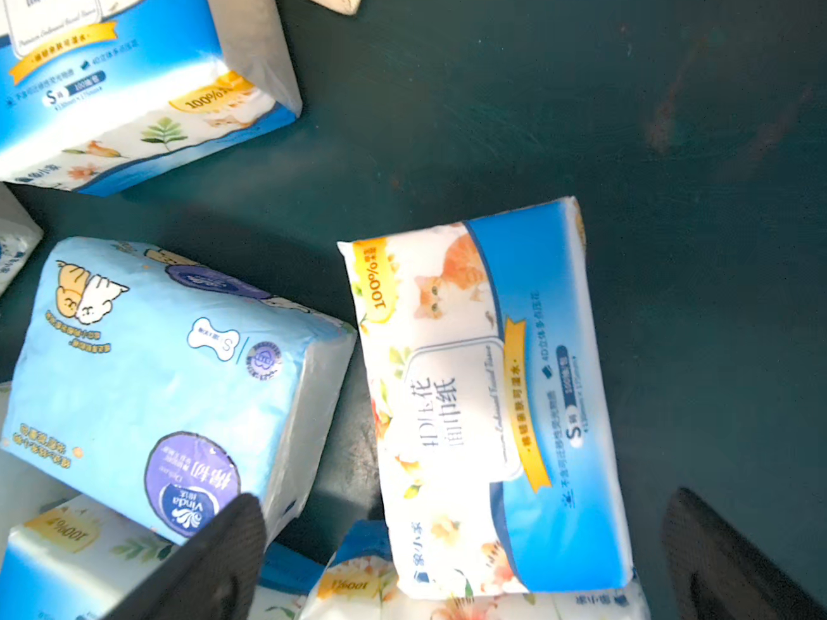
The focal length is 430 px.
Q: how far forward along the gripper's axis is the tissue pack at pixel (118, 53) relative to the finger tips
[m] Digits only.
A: 0.133
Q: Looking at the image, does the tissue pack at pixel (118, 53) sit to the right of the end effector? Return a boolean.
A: false
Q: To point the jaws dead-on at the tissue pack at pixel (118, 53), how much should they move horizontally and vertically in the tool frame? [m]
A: left 0.142, up 0.087
